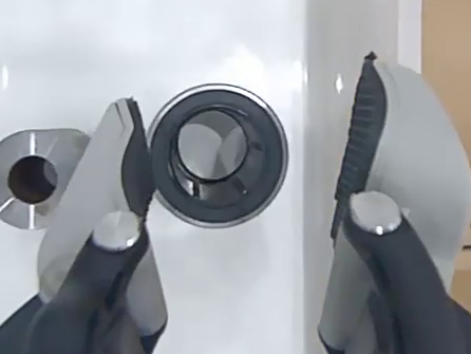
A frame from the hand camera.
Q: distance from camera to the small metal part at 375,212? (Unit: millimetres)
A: The camera is 90 mm from the small metal part at 375,212.
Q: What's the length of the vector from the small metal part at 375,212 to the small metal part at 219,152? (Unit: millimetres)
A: My estimate is 104 mm.
